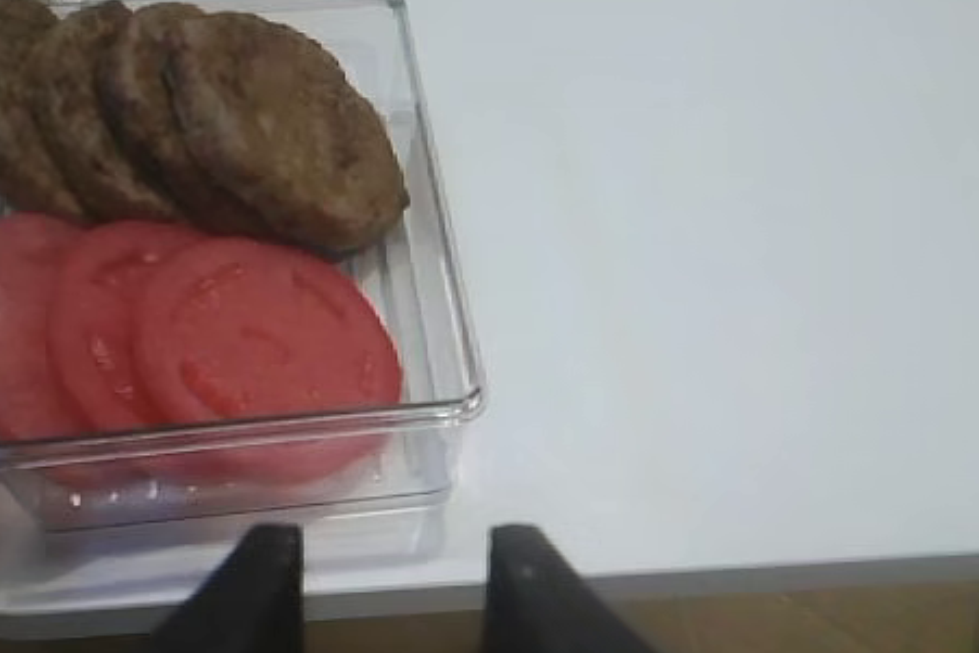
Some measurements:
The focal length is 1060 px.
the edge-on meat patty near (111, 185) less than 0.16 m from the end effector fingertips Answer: no
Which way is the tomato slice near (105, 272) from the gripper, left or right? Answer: Compared with the jaws, the tomato slice near (105, 272) is off to the left.
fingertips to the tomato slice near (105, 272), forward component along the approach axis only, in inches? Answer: To be level with the tomato slice near (105, 272), the gripper must still advance 7.4 in.
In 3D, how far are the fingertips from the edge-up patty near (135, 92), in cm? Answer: Distance from the claw tips to the edge-up patty near (135, 92) is estimated at 24.3 cm.
